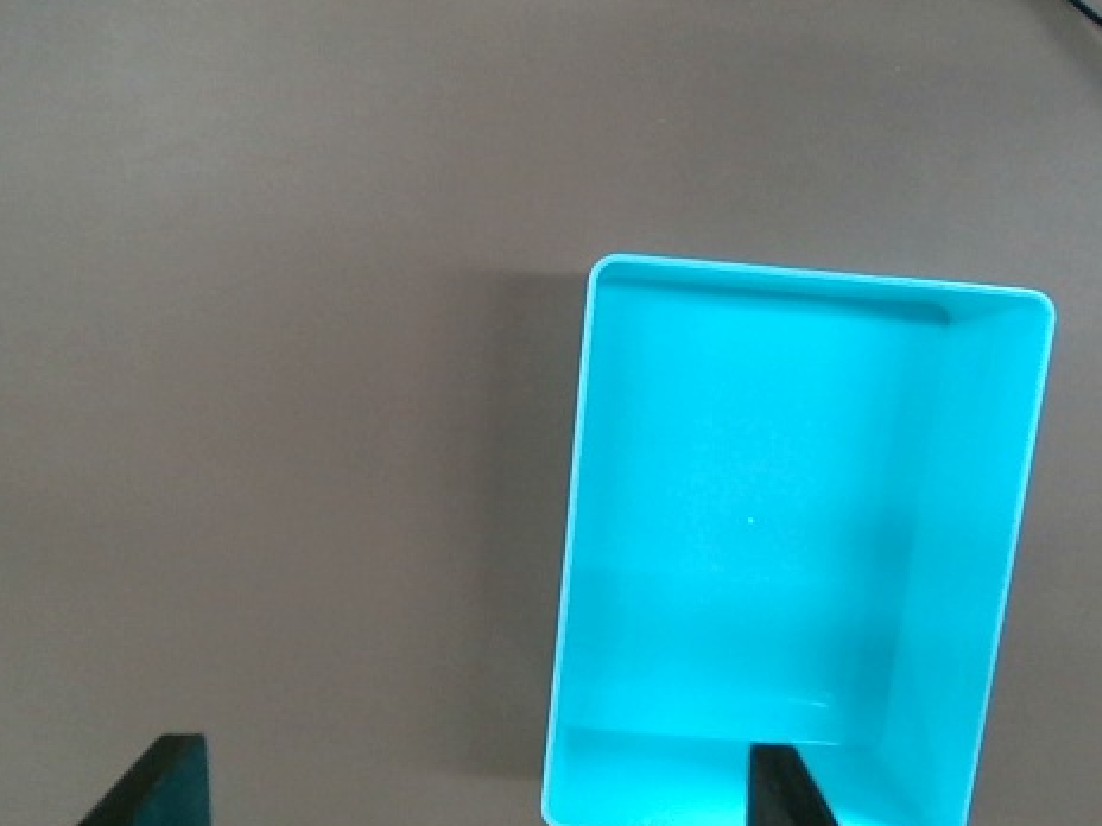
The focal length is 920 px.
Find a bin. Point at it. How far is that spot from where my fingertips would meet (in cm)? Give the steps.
Where the fingertips would meet: at (486, 758), depth ~ 16.4 cm
Bin: at (803, 563), depth ~ 59.4 cm
Forward = object depth - fingertip depth = 59.4 - 16.4 = 43.0 cm
Right of the fingertips ~ 17.7 cm
Down from the fingertips ~ 3.1 cm
Straight-line distance = sqrt(forward**2 + right**2 + down**2) = sqrt(43.0**2 + 17.7**2 + 3.1**2) = 46.6 cm
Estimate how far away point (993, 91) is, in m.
0.55
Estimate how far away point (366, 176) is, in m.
0.55
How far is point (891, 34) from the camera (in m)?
0.54
